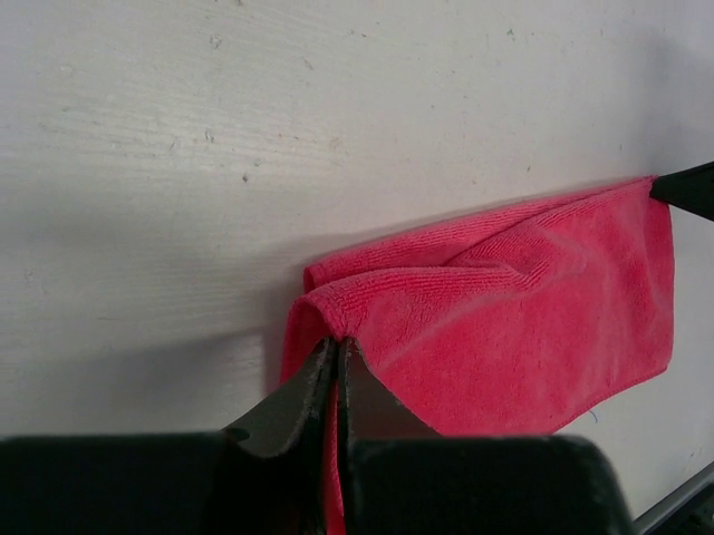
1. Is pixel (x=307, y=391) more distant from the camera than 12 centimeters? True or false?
false
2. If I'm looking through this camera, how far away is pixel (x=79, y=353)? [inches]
5.2 inches
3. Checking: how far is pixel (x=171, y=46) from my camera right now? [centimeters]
13.5 centimeters
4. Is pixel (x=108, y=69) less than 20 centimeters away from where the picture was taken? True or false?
true
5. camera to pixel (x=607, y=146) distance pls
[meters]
0.283 meters
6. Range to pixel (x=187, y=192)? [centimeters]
14.4 centimeters
